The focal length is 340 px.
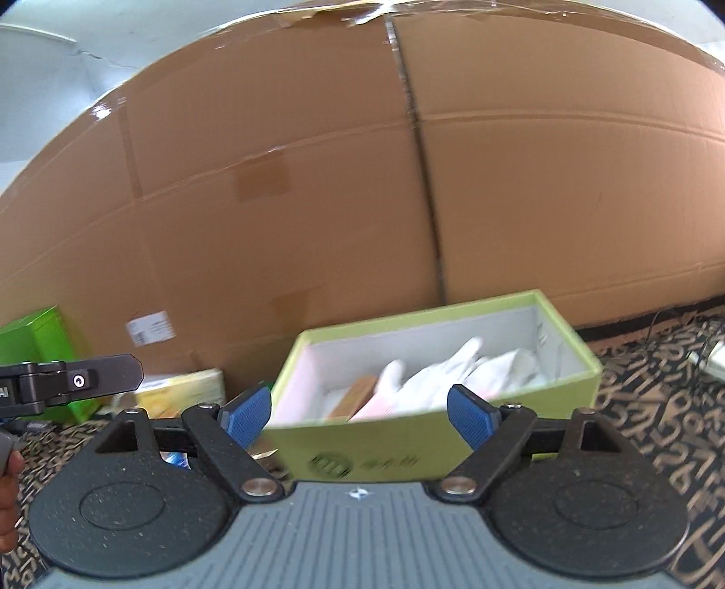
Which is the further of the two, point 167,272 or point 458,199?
point 167,272

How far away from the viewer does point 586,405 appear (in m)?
0.22

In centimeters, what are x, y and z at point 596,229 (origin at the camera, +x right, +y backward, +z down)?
(28.8, -33.3, -9.7)

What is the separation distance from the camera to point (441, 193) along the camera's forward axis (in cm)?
33.0

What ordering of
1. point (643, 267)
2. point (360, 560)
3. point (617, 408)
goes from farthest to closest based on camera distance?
point (643, 267) > point (617, 408) > point (360, 560)

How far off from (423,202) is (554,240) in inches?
6.39

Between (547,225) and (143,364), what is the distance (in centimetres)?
57.7

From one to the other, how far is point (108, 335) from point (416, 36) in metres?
0.57

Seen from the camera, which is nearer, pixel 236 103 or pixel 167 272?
pixel 236 103

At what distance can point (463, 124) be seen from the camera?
0.30 meters

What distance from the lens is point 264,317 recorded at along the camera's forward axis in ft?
1.30

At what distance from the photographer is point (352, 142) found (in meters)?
0.32

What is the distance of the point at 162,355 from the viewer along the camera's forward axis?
424 mm

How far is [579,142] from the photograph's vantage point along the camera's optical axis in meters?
0.30

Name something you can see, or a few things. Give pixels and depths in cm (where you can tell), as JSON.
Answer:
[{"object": "yellow box", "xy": [181, 390], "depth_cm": 37.8}, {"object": "bright green box", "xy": [41, 345]}, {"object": "black-and-gold patterned mat", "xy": [657, 408]}]

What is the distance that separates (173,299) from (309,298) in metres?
0.18

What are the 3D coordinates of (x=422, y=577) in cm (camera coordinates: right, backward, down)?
(0.9, -3.6, 3.7)

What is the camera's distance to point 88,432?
40.4 cm
